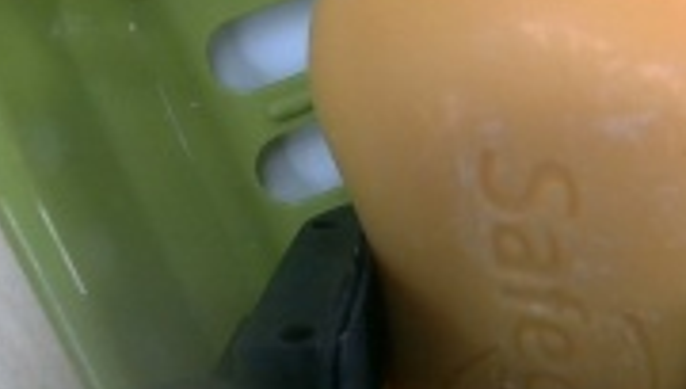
> What is the depth value of the orange soap bar at (562, 234)?
(a) 5.5 in
(b) 2.8 in
b
> What is the distance between point (371, 333) and the green soap dish at (17, 104), measured point to point?
(a) 2.8 in
(b) 1.9 in
(c) 4.0 in
(d) 1.3 in
b
> the depth at the green soap dish at (17, 104)?
(a) 1.9 in
(b) 16.5 in
(c) 4.0 in
(d) 8.1 in
c
> Tell me the distance from the viewpoint to point (581, 276).
(a) 2.0 in
(b) 2.9 in
(c) 1.4 in
(d) 1.0 in
b
